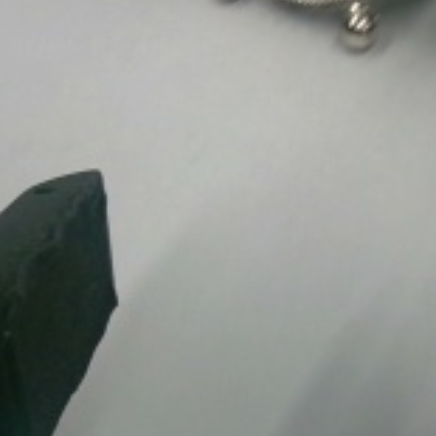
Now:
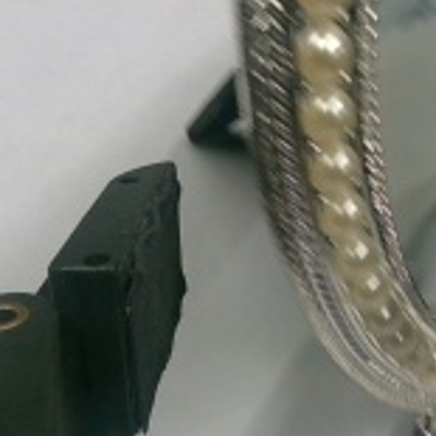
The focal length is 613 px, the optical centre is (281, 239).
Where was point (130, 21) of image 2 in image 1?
out of view
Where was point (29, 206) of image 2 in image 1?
out of view
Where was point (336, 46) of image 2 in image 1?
out of view
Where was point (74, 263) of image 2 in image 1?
on the gripper
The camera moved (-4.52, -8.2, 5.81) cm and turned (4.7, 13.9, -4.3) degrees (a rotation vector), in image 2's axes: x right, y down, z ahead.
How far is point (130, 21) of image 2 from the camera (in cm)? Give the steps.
In image 1: out of view, so can't triangulate
Depth ≈ 23.3 cm
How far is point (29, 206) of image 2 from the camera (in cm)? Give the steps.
In image 1: out of view, so can't triangulate
Depth ≈ 17.1 cm
